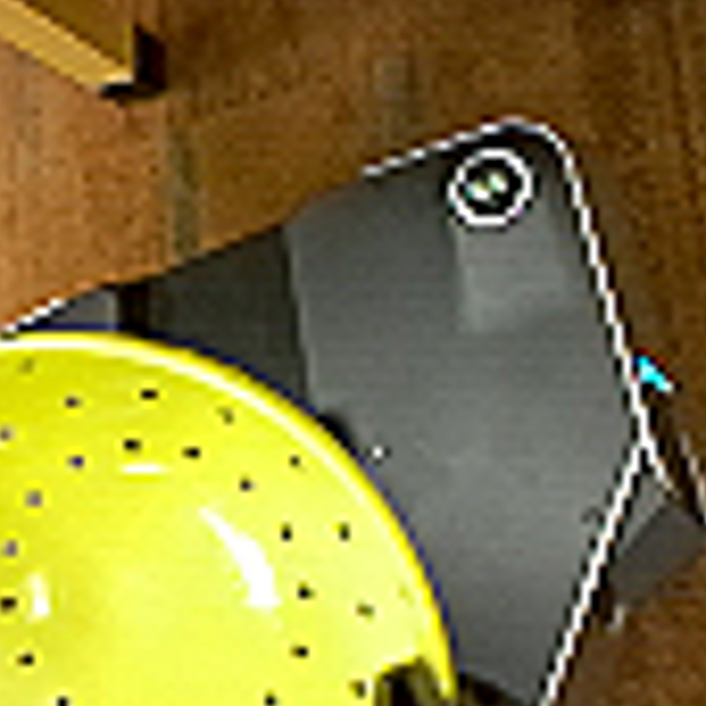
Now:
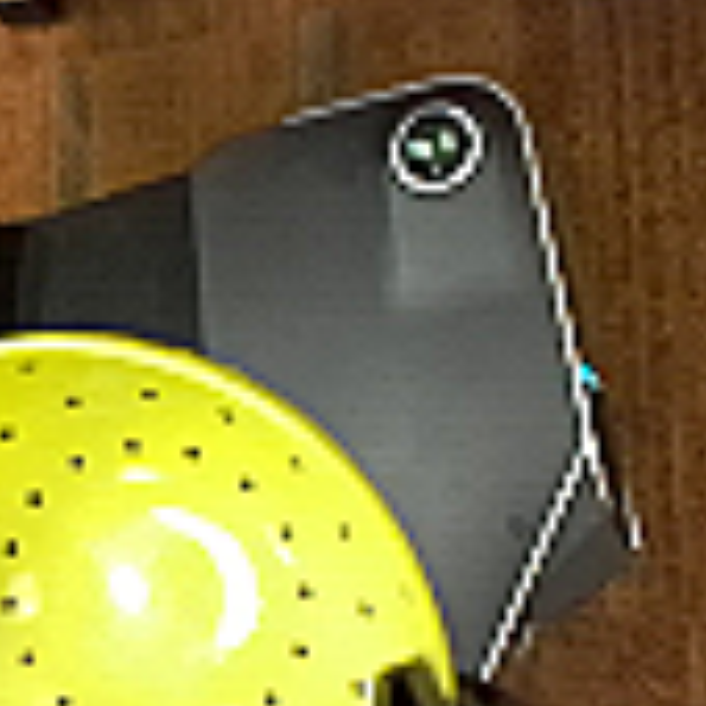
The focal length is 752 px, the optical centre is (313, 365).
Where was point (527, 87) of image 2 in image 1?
[591, 103]
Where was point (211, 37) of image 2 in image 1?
[296, 91]
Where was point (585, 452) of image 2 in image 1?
[643, 445]
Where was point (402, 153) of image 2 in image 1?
[462, 195]
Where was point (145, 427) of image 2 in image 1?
moved
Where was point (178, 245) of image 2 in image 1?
[280, 287]
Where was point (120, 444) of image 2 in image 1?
moved
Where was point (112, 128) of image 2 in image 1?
[214, 182]
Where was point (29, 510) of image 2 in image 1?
moved
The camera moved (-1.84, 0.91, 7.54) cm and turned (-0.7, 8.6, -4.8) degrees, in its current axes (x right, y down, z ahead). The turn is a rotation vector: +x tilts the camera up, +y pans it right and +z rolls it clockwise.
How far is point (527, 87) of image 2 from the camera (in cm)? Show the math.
In image 1: (591, 103)
Lens distortion: small
Without the rotation = (591, 103) rotated by (0.7, -8.6, 4.8) degrees = (490, 123)
Disparity in x = 490 - 527 = -37 px
Pixels from centre = 490 - 313 = 177 px
Depth = (focal length * move right - pixels from centre * move ahead) / disparity = (752 * (-1.84) - 177 * 7.54) / (-37) = (-1383.68 - 1334.58) / (-37) = -2718.26 / (-37) = 73.5 cm
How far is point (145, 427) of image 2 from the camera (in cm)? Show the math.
In image 1: it moved, so can't triangulate
Depth: about 15.4 cm
